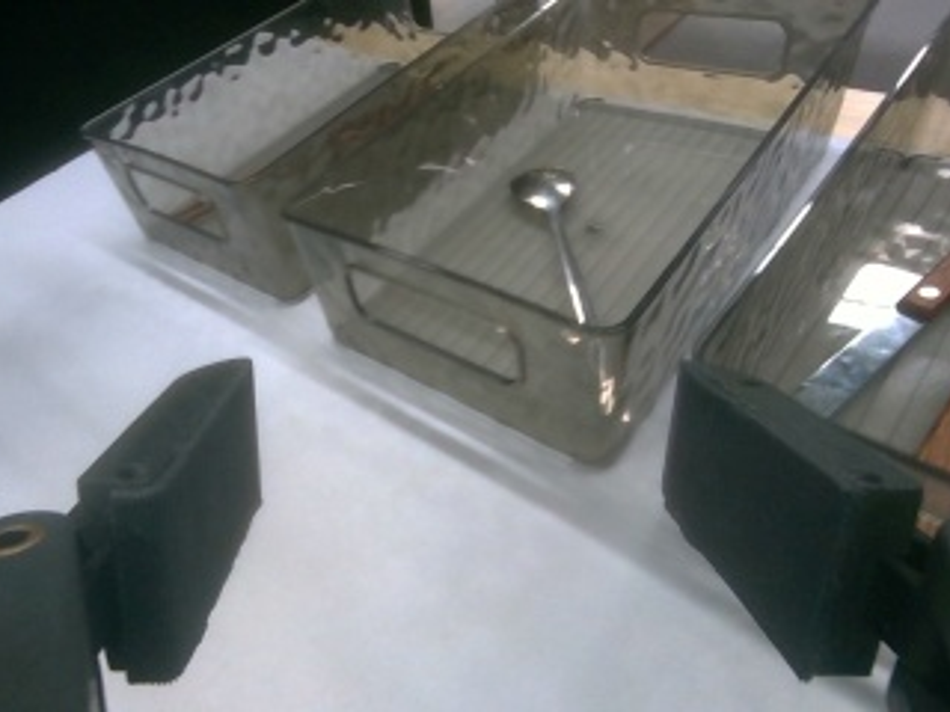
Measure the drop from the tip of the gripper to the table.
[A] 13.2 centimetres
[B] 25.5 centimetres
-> A
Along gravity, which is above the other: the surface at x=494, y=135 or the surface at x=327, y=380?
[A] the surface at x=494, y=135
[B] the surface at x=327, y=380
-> A
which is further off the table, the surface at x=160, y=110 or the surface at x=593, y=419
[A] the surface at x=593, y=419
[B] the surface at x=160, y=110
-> B
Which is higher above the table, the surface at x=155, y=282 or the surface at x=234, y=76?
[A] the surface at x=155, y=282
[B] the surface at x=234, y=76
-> B
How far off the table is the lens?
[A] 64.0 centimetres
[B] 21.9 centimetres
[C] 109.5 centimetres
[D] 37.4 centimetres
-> B
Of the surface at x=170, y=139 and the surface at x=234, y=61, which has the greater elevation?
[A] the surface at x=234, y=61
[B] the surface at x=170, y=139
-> A
